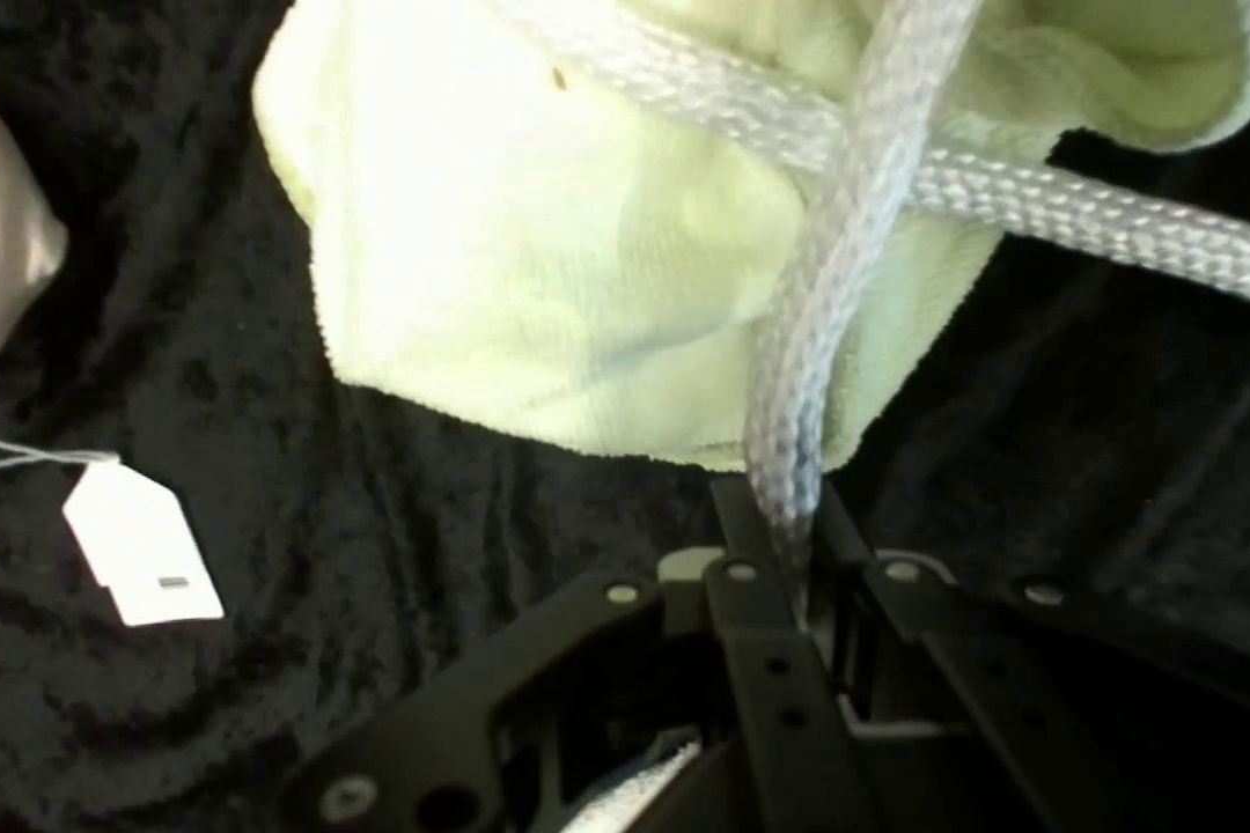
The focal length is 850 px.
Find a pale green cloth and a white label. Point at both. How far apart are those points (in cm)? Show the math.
Pale green cloth: at (552, 235), depth ≈ 15.6 cm
White label: at (125, 516), depth ≈ 23.9 cm
Offset in the image plane ≈ 14.0 cm
Depth offset = 23.9 - 15.6 = 8.3 cm
Total distance = √(offset in the image plane² + depth offset²) = √(14.0² + 8.3²) = 16.3 cm
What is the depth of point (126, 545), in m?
0.241
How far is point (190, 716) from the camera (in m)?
0.259
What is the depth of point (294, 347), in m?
0.217
